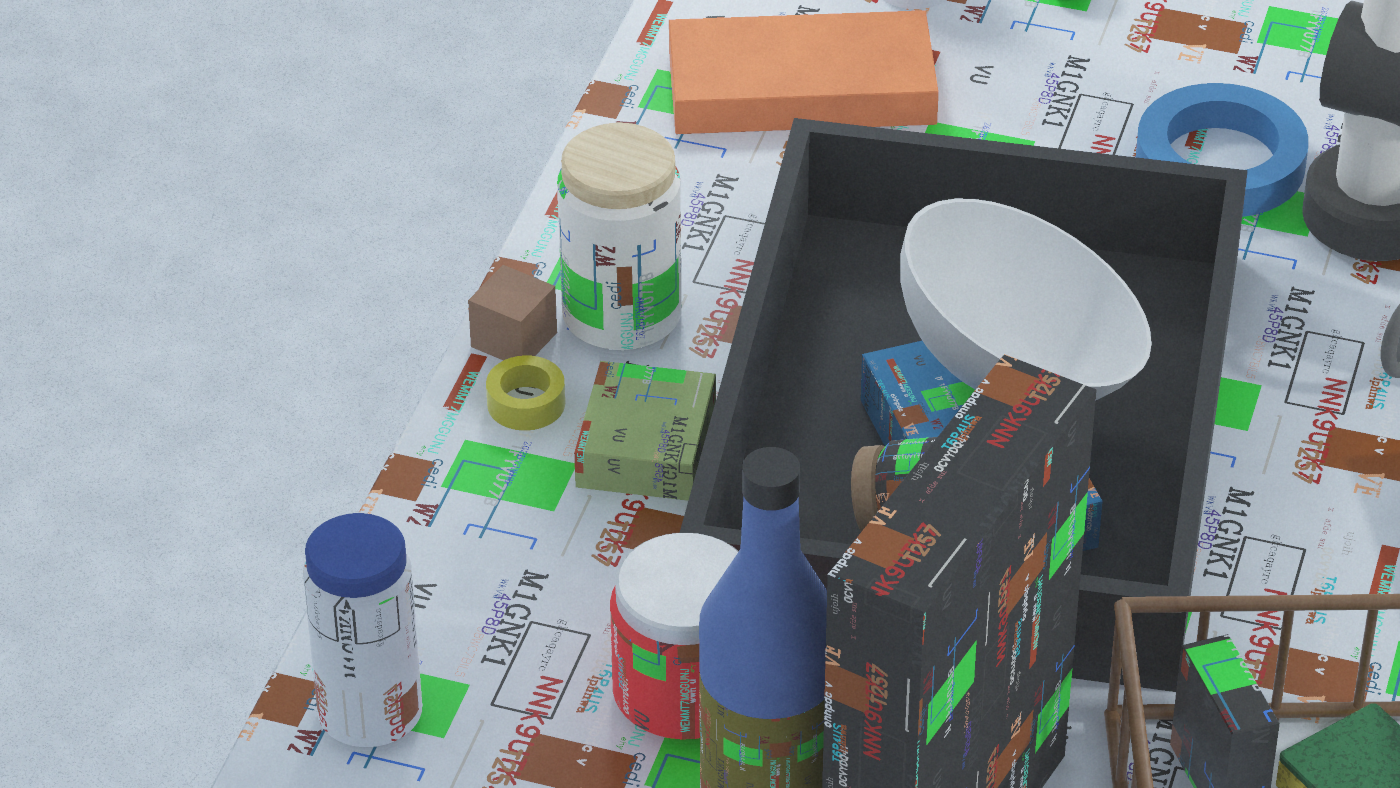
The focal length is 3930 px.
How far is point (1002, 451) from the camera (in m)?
2.06
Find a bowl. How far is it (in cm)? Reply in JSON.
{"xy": [1018, 297], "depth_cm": 249.9}
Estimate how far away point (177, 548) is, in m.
3.44
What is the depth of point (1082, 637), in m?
2.31
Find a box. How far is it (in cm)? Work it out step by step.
Position in the image: (802, 71)
Opposite edges: (671, 76), (934, 67)
Apparent size = √((934 − 671)² + (76 − 67)²) = 263 px
Physical size ≈ 18.2 cm
Depth = focal length × physical size / apparent size = 3930 × 18.2 / 263 = 272.0 cm
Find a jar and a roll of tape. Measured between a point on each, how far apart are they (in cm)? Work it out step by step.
Jar: at (620, 236), depth ≈ 247.7 cm
Roll of tape: at (525, 409), depth ≈ 248.3 cm
Offset in the image plane ≈ 12.4 cm
Depth offset = 248.3 − 247.7 = 0.6 cm
Distance = √(offset in the image plane² + depth offset²) = √(12.4² + 0.6²) = 12.4 cm
